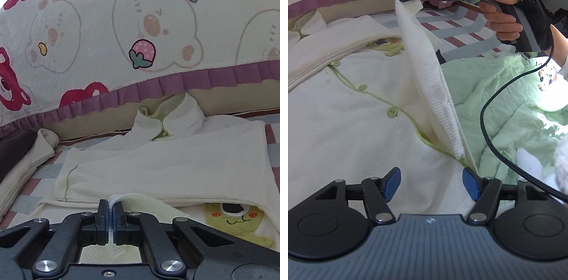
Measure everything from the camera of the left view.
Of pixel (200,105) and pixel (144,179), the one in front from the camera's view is pixel (144,179).
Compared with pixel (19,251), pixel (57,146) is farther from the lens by 67.7 cm.
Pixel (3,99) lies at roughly 69.8 cm from the camera.
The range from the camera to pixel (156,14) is 39.3 cm.
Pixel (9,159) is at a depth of 55.2 cm.
